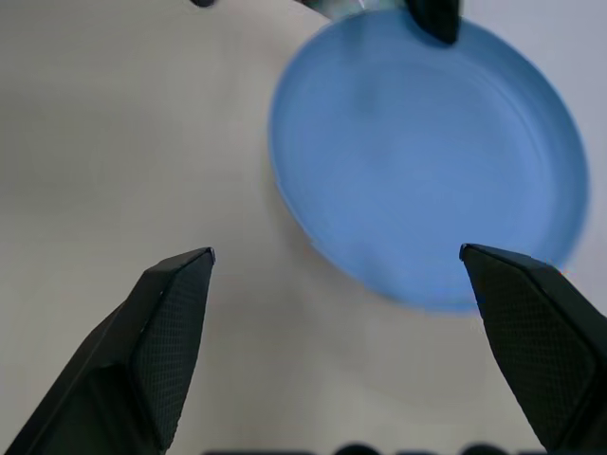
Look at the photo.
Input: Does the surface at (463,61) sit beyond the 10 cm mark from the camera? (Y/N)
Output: Y
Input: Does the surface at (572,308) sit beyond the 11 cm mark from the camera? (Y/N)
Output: N
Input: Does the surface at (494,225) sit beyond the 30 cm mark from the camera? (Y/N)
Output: N
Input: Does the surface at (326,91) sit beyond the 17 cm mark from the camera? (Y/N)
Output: Y
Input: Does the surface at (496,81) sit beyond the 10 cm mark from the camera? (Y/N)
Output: Y
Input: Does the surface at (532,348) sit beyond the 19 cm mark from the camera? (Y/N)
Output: N
